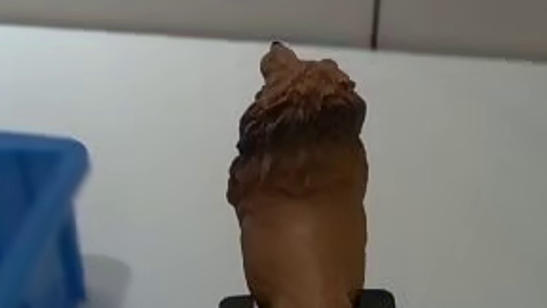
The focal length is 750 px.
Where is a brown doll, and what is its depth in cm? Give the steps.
Position in the image: (299, 204)
Edge pixels: (242, 257), (365, 257)
Size in pixels = 365 − 242 = 123 px
Actual size ≈ 2.8 cm
Depth = focal length × actual size ÷ size in pixels = 750 × 2.8 ÷ 123 = 17.1 cm
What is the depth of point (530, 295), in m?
0.342
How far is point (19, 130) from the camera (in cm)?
44.6
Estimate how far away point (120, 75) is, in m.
0.501
